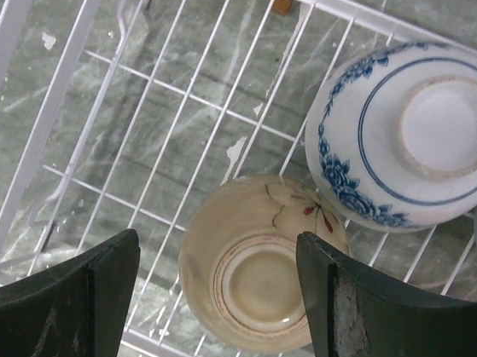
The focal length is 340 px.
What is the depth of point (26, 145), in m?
0.28
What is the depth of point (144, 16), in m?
0.27
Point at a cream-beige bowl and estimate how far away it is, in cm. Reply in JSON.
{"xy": [258, 263], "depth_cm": 16.6}
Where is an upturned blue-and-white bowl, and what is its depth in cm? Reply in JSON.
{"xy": [403, 135], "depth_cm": 16.2}
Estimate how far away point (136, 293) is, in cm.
28.2
